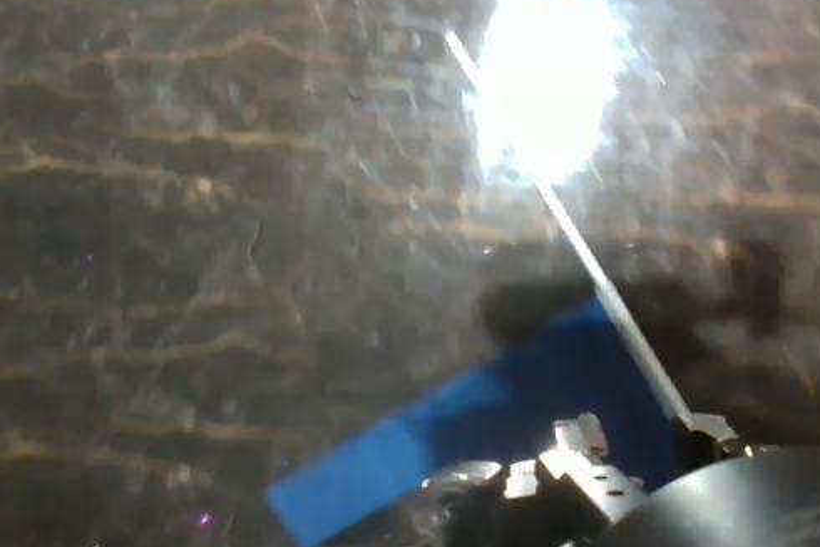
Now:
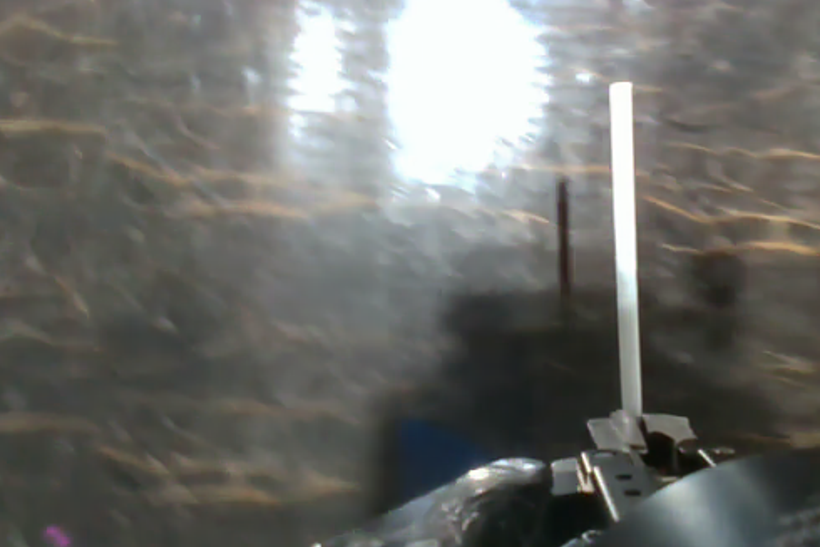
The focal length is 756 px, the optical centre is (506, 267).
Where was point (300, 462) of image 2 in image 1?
out of view
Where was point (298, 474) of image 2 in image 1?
out of view
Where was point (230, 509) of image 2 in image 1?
out of view
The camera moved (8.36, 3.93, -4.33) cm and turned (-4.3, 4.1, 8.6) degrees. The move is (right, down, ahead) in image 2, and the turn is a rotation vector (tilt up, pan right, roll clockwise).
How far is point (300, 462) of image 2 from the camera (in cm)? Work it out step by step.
Same point in image 1: out of view, so can't triangulate
Depth ≈ 38.3 cm
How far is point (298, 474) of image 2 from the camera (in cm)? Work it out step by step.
Same point in image 1: out of view, so can't triangulate
Depth ≈ 38.3 cm
